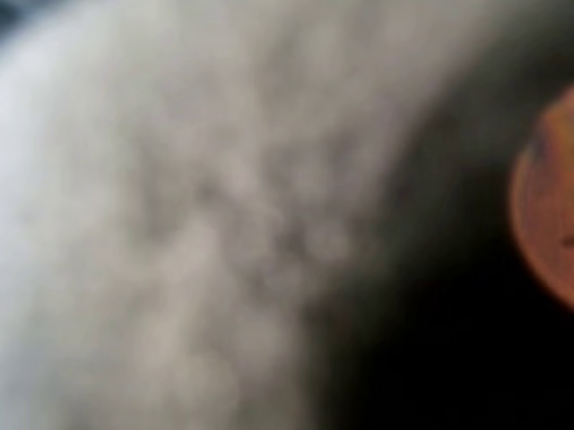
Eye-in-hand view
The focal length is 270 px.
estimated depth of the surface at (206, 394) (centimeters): 13.4
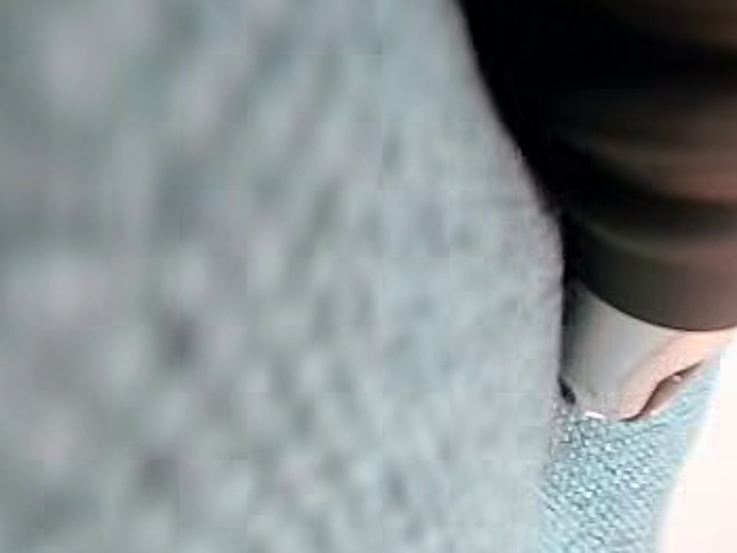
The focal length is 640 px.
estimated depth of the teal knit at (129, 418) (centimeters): 4.0
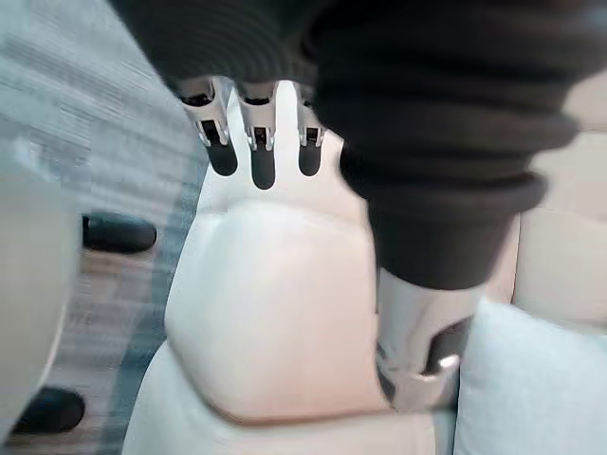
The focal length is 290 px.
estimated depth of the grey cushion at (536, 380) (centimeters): 36.2
